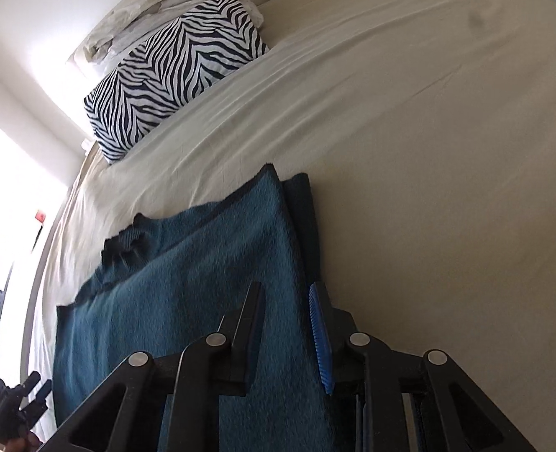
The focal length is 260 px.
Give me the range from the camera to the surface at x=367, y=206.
17.3 cm.
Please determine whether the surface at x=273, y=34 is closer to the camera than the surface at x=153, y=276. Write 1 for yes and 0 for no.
0
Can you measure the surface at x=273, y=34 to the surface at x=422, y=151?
60.2 cm.
